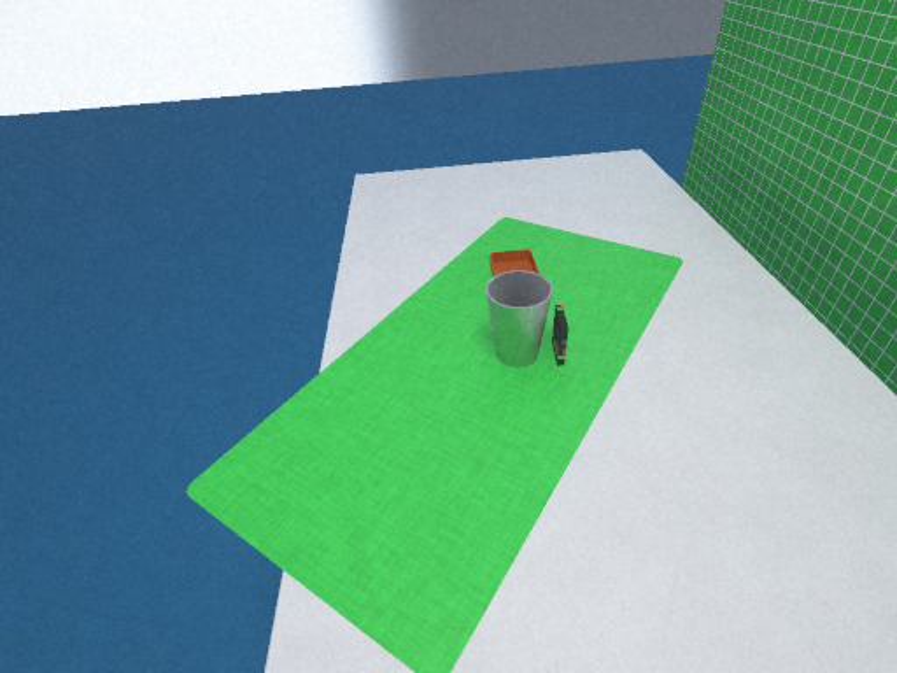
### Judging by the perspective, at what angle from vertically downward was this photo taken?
approximately 50 deg

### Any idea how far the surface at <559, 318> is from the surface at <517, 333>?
approximately 6 cm

